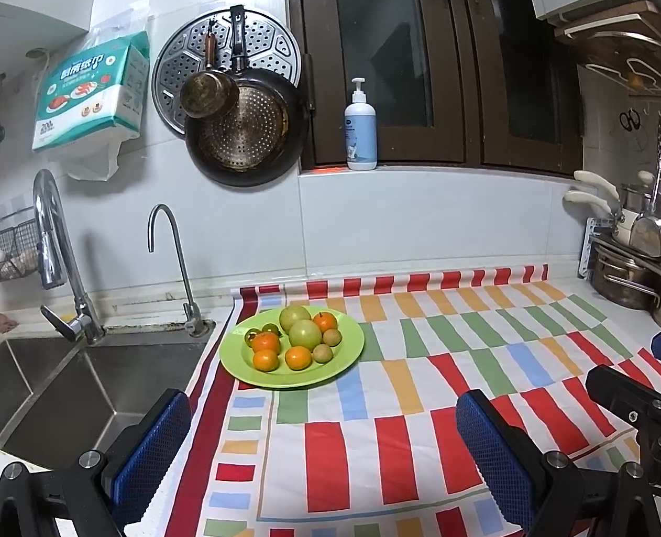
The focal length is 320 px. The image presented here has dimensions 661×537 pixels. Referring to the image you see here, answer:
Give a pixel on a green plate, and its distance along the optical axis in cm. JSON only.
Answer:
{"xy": [351, 358], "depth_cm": 43.0}

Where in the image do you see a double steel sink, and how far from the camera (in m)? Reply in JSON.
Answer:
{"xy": [55, 395], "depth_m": 0.426}

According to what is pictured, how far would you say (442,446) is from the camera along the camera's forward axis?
0.957 ft

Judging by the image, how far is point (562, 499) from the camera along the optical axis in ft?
0.145

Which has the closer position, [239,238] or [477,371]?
[477,371]

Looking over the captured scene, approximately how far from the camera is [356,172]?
0.603m

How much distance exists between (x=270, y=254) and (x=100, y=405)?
0.540m

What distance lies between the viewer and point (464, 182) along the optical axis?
0.618 m

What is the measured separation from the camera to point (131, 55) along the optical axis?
1.358 ft

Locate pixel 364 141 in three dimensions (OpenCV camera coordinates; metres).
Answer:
(0.066, -0.248, 0.588)

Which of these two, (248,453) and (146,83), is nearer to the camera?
(248,453)

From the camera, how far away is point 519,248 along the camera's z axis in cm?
67.6

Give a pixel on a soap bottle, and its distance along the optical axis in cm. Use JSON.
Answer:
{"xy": [361, 128], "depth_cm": 57.7}

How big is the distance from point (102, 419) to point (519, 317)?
92.9cm

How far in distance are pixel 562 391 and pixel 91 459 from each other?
487 millimetres

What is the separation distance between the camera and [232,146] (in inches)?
20.69

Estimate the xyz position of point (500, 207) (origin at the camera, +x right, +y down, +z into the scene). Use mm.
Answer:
(379, -143, 640)

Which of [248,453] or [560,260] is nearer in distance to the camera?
[248,453]

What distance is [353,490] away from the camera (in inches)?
9.88

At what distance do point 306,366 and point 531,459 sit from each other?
0.390 m
